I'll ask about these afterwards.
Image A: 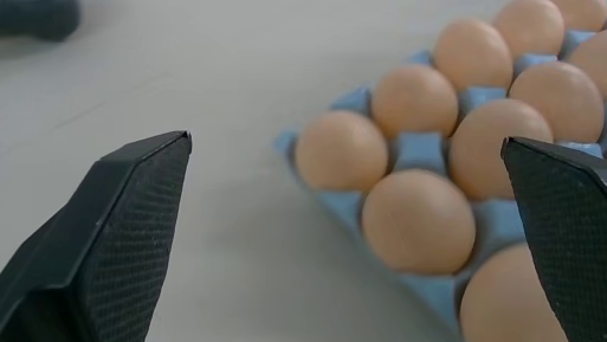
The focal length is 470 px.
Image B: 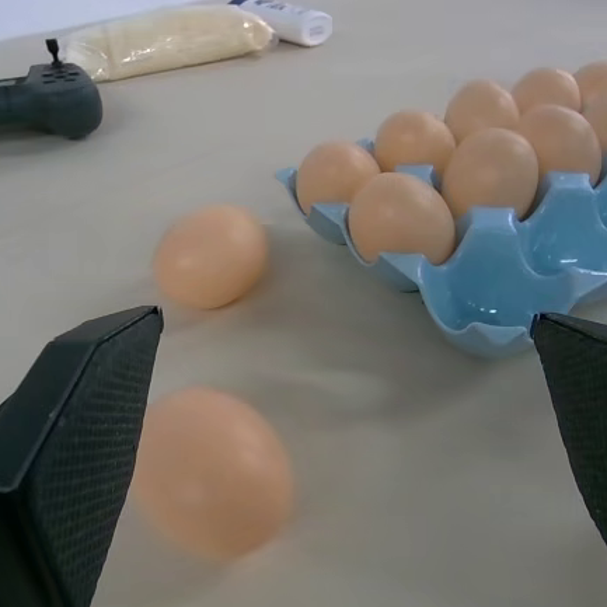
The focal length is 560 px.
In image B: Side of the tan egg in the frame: left.
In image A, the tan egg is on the right.
